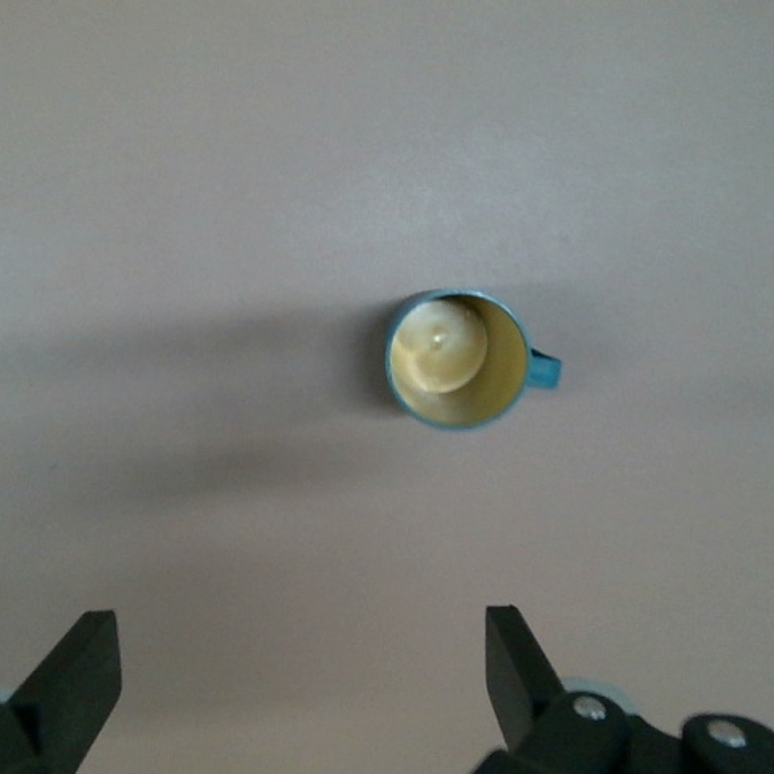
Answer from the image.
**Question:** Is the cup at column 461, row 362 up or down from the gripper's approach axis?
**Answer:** up

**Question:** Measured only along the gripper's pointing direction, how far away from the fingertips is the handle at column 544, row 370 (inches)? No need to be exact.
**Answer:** 10 inches

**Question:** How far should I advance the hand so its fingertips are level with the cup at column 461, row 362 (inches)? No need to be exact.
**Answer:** 12 inches

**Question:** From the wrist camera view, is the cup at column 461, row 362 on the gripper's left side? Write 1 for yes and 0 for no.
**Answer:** 0

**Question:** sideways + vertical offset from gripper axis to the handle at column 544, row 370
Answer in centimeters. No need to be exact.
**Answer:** right: 15 centimeters / up: 4 centimeters

